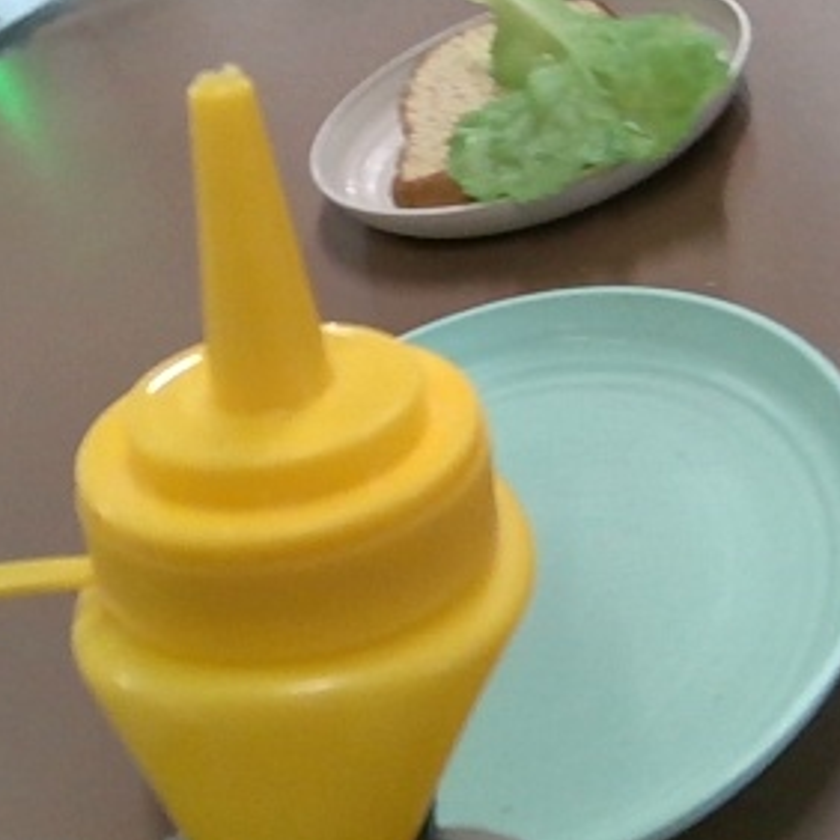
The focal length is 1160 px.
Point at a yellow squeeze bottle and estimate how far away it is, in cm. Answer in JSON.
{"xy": [311, 552], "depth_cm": 8.8}
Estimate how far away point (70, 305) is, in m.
0.544
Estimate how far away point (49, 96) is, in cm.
83.0
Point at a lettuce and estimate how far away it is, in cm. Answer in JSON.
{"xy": [597, 90], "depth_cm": 43.6}
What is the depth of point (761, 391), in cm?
31.8
